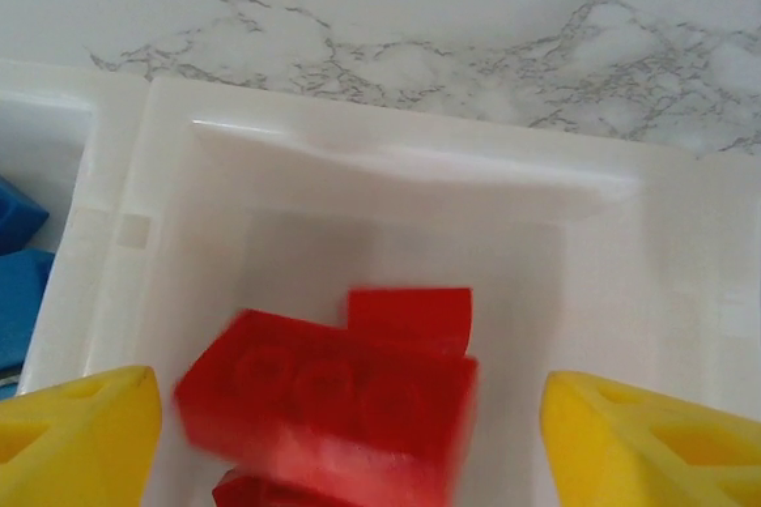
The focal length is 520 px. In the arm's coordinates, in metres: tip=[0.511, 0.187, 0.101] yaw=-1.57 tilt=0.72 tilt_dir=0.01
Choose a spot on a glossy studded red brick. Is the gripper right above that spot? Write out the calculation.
Glossy studded red brick: pixel (355, 421)
Going straight down, the gripper lands at: (351, 389)
Offset right in the picture ~ 0.000 m
Offset up in the picture ~ -0.006 m
Picture right, in the arm's axes = (cos(yaw), sin(yaw)) = (cos(-1.57), sin(-1.57)) = (0.001, -1.000)
Picture up, in the arm's axes = (-sin(yaw), cos(yaw)) = (1.000, 0.001)
Move = offset right * picture right + offset up * picture up = 0.000 * (0.001, -1.000) + (-0.006) * (1.000, 0.001) = (-0.006, 0.000) m
Target = tip + move = (0.511, 0.187) + (-0.006, 0.000) = (0.505, 0.187) m
Distance to move = sqrt((-0.006)**2 + 0.000**2) = 0.006 m
Lined up (within 0.02 m)? 0.006 < 0.02, so yes
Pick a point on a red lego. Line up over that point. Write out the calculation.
Red lego: pixel (428, 318)
Going straight down, the gripper lands at: (351, 389)
Offset right in the picture ~ 0.021 m
Offset up in the picture ~ 0.016 m
Picture right, in the arm's axes = (cos(yaw), sin(yaw)) = (cos(-1.57), sin(-1.57)) = (0.001, -1.000)
Picture up, in the arm's axes = (-sin(yaw), cos(yaw)) = (1.000, 0.001)
Move = offset right * picture right + offset up * picture up = 0.021 * (0.001, -1.000) + 0.016 * (1.000, 0.001) = (0.016, -0.021) m
Target = tip + move = (0.511, 0.187) + (0.016, -0.021) = (0.527, 0.166) m
Distance to move = sqrt(0.016**2 + (-0.021)**2) = 0.026 m
Lined up before the move (within 0.02 m)? 0.026 >= 0.02, so no
